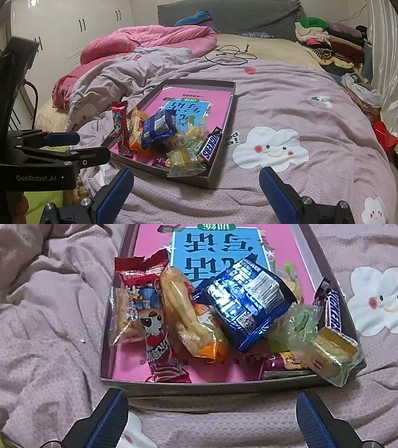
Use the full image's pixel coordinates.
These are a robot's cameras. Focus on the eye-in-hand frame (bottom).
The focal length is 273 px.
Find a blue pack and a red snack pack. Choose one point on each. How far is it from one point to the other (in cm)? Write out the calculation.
Blue pack: pixel (247, 297), depth ≈ 20.6 cm
Red snack pack: pixel (150, 323), depth ≈ 18.9 cm
Difference in the image plane ≈ 7.3 cm
Depth difference = 20.6 − 18.9 = 1.7 cm
Total distance = √(difference in the image plane² + depth difference²) = √(7.3² + 1.7²) = 7.5 cm
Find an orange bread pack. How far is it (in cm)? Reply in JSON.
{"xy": [192, 323], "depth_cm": 21.2}
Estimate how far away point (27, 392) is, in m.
0.21
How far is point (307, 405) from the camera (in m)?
0.10
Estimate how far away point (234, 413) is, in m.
0.21
